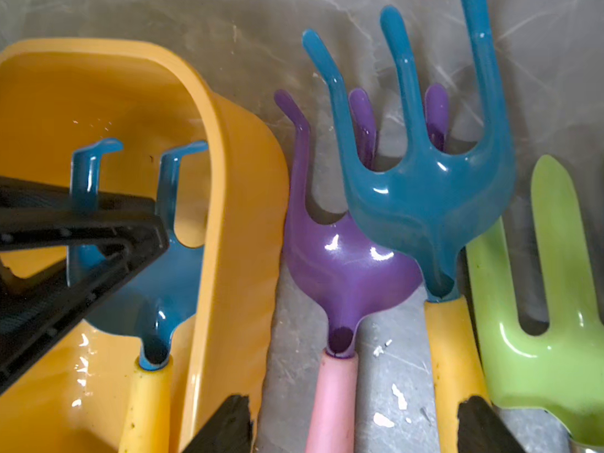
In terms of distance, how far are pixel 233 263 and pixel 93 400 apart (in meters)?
0.181

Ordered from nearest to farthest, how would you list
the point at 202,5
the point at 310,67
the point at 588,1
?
the point at 588,1 → the point at 310,67 → the point at 202,5

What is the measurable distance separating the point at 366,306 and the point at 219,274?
71mm

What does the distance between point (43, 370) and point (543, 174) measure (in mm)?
290

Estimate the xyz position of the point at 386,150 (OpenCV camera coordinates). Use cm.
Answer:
(4.0, -3.4, 16.9)

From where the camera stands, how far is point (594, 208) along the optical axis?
131mm

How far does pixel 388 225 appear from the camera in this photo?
15.3 cm

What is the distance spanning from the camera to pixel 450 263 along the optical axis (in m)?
0.145

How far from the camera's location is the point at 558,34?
0.438 ft

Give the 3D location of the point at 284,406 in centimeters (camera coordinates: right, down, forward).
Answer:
(-0.7, 8.6, 20.0)

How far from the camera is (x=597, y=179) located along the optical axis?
13.0 centimetres

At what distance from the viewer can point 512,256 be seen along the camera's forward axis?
0.479 feet

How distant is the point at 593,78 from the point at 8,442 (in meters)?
0.338

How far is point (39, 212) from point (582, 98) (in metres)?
0.202

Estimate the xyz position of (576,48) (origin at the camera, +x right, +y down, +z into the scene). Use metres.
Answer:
(0.108, -0.065, 0.131)

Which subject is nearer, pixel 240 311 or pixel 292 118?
pixel 240 311

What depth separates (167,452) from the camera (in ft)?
0.600

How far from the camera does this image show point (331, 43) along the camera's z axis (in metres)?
0.180

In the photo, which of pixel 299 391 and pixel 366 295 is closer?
pixel 366 295

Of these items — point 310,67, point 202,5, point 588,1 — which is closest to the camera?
point 588,1

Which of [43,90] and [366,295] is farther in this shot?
[43,90]

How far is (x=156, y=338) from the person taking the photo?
0.184m

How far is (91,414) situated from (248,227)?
19.1 cm
